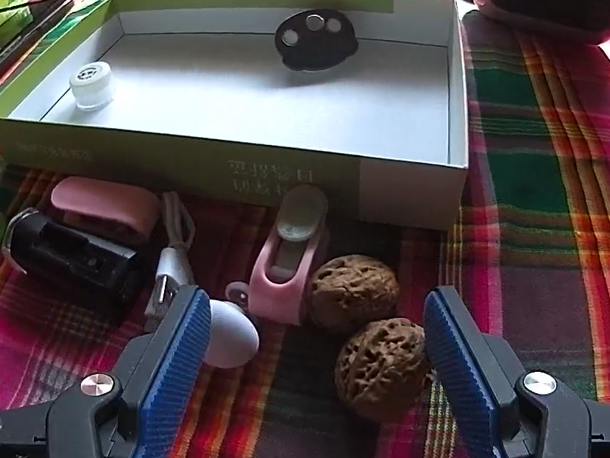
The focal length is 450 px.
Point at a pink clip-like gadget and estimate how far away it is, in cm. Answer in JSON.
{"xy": [291, 257], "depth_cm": 15.1}
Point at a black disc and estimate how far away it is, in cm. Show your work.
Location: (314, 40)
Opposite edges: (277, 51), (353, 28)
Span in pixels = √((353 - 277)² + (51 - 28)²) = 79 px
Real span ≈ 4.6 cm
Depth = focal length · real span / span in pixels = 450 · 4.6 / 79 = 26.2 cm
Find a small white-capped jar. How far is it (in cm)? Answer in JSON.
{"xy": [91, 84], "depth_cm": 23.4}
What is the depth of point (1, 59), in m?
0.311
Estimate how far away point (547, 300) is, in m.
0.149
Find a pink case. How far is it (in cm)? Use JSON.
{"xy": [107, 202], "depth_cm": 16.7}
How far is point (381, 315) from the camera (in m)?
0.132
